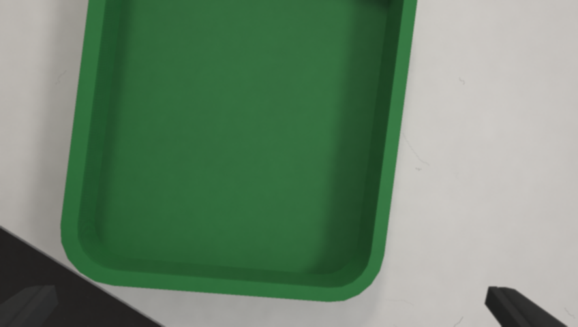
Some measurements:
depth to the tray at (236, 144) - 8.6 inches
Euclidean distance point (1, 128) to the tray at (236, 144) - 4.9 inches
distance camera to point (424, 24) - 9.3 inches
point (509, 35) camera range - 9.6 inches
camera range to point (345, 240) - 9.0 inches
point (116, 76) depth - 8.2 inches
